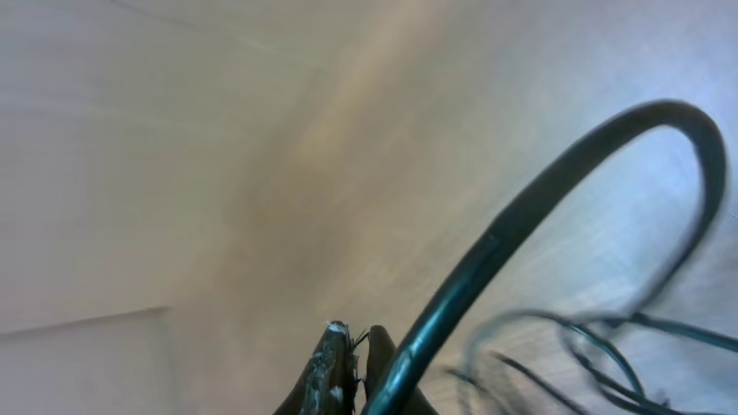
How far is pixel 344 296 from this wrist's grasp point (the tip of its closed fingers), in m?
0.406

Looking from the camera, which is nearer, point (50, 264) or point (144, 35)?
point (144, 35)

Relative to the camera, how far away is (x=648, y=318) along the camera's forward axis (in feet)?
0.867

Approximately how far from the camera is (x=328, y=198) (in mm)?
509

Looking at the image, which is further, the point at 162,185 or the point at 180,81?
the point at 162,185

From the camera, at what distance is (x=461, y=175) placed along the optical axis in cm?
36.6

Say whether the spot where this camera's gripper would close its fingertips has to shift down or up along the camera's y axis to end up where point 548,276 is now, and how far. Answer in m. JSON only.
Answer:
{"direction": "down", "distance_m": 0.024}

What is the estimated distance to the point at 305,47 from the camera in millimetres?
453

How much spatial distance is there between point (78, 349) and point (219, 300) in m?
0.441

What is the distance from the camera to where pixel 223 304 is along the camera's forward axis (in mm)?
746

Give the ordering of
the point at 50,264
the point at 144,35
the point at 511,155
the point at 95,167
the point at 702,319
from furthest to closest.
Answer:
the point at 50,264
the point at 95,167
the point at 144,35
the point at 511,155
the point at 702,319

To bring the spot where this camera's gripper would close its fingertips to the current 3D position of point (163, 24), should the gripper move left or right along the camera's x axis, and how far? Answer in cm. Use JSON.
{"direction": "left", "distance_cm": 19.8}

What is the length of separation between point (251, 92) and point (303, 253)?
233mm

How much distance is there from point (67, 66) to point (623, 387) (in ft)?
1.842

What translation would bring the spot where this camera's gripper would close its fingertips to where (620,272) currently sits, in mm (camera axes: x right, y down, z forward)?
(190, 15, 181)

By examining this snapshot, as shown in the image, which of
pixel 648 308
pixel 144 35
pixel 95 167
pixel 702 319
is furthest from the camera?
pixel 95 167

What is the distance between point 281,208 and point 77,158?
26.8cm

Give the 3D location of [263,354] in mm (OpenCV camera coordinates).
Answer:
(-175, 256, 641)

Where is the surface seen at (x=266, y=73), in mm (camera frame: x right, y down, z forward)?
(-122, -165, 464)

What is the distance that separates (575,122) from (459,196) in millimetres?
119

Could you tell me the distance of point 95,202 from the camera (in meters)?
0.540

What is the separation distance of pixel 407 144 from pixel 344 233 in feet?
0.485

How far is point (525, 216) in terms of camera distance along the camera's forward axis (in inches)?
2.78

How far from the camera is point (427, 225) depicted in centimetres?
39.6

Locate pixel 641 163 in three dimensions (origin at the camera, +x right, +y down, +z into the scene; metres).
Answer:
(0.198, -0.030, 0.265)

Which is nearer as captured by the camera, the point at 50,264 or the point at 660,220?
the point at 660,220

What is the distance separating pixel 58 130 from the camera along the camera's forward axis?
16.45 inches
